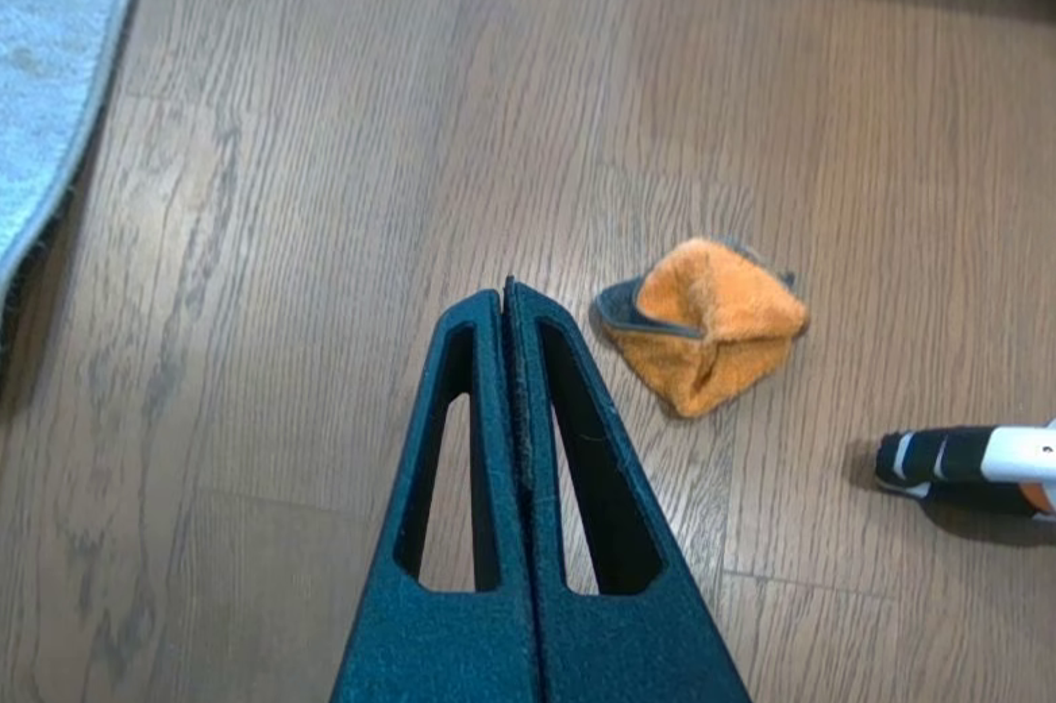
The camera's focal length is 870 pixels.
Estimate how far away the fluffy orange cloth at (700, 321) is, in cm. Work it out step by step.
Physical size ≈ 11.5 cm
Edges: (633, 368), (772, 273)
Apparent size = √((772 - 633)² + (368 - 273)²) = 168 px
Distance from the camera = focal length · physical size / apparent size = 870 · 11.5 / 168 = 59.6 cm
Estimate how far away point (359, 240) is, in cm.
66.9
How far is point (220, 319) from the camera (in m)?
0.656
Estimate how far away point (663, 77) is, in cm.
70.4
